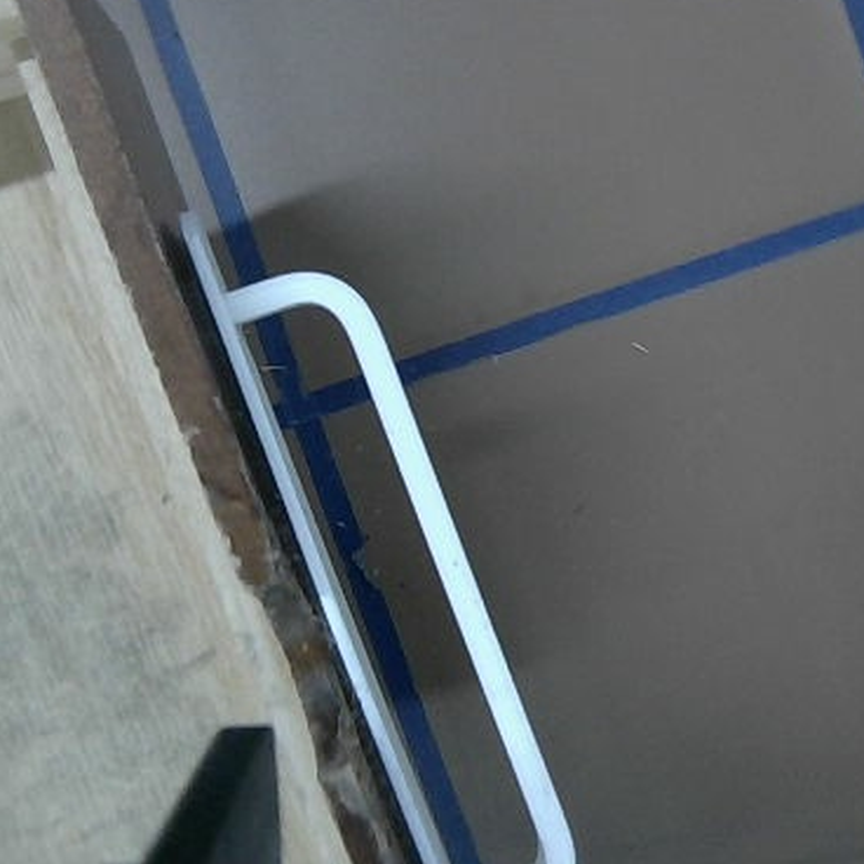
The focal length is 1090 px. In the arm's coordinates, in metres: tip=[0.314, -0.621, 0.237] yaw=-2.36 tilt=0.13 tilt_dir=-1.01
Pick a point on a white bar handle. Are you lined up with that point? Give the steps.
White bar handle: pixel (289, 292)
Going straight down, the gripper lands at: (539, 524)
Offset right in the image ≈ -0.063 m
Offset up in the image ≈ 0.073 m
Image right, in the arm's axes = (cos(yaw), sin(yaw)) = (cos(-2.36), sin(-2.36)) = (-0.710, -0.704)
Image up, in the arm's axes = (-sin(yaw), cos(yaw)) = (0.704, -0.710)
Move = offset right × image right + offset up × image up = -0.063 × (-0.710, -0.704) + 0.073 × (0.704, -0.710) = (0.096, -0.007) m
Goal = tip + move = (0.314, -0.621) + (0.096, -0.007) = (0.410, -0.628) m
Length of the move = √(0.096² + (-0.007)²) = 0.096 m
Lined up (within 0.02 m)? 0.096 ≥ 0.02, so no
